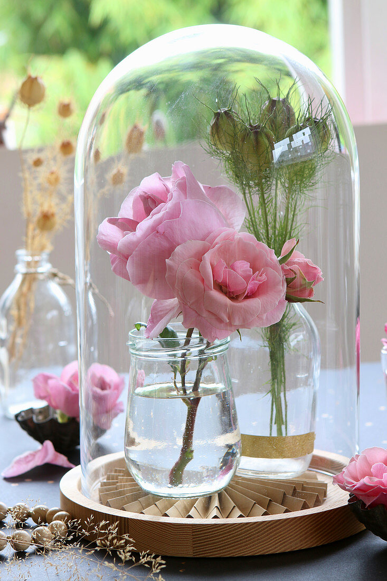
As far as I can tell, the corrugated cardboard strip is 24.9 inches from the camera.
As far as I can tell, the glass vase in background @ (277, 394) is 26.9 inches from the camera.
As far as I can tell, the pink rose @ (164, 225) is 23.4 inches from the camera.
As far as I can tell, pixel (175, 375) is 24.7 inches from the camera.
As far as I can tell, the nigella seed pod @ (256, 147) is 26.3 inches from the camera.
As far as I can tell, the wooden tray is 24.4 inches from the camera.
